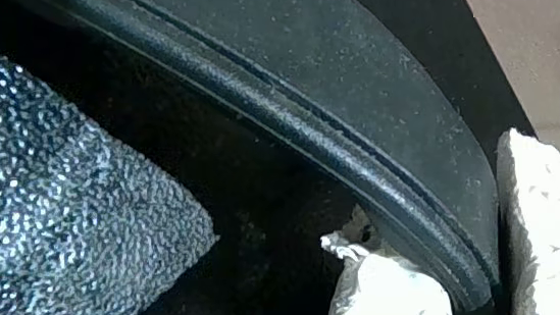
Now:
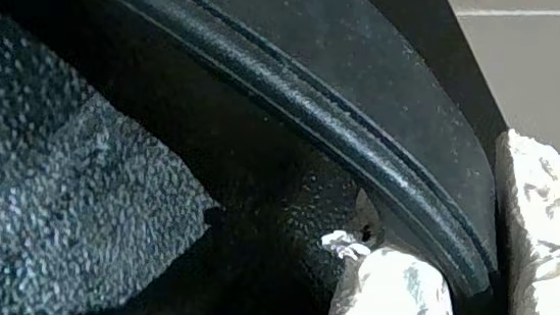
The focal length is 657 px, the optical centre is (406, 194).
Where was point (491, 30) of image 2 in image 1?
out of view
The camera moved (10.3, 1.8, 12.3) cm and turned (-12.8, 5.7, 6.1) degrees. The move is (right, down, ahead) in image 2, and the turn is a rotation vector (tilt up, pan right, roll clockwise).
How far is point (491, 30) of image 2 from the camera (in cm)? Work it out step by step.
Same point in image 1: out of view, so can't triangulate
Depth by eye ≈ 62.8 cm
